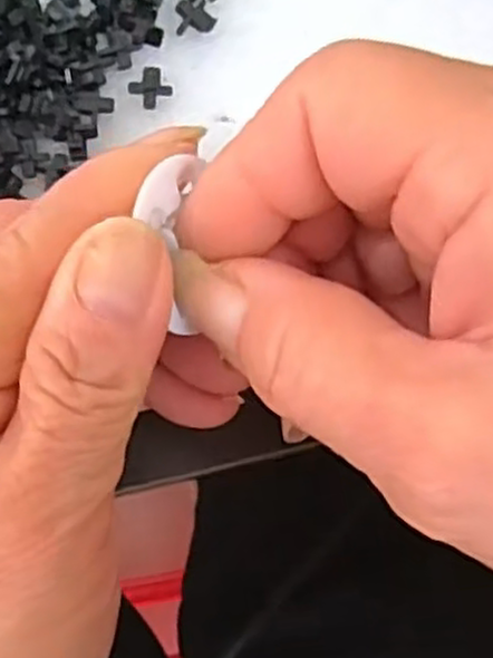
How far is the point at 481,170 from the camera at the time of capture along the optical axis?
0.12 metres

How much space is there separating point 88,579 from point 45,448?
2.4 cm

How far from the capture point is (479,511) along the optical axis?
117mm

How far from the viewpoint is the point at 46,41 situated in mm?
209

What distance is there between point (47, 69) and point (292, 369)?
0.12 m

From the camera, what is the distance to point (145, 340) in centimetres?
14.3

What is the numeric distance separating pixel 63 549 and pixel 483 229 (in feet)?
0.27

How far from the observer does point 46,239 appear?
14.3 centimetres

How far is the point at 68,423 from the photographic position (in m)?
0.14

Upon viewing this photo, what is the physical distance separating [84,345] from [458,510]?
0.07m

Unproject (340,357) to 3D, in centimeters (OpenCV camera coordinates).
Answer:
(1.4, 0.5, 13.0)

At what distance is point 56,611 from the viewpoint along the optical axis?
132mm

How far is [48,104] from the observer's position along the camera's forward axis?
205mm

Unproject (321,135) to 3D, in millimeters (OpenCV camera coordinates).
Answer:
(11, -29, 133)

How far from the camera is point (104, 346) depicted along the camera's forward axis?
0.14 metres

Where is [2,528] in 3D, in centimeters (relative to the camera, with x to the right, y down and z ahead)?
(-4.0, 3.3, 12.8)

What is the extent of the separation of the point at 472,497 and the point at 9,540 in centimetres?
7.2
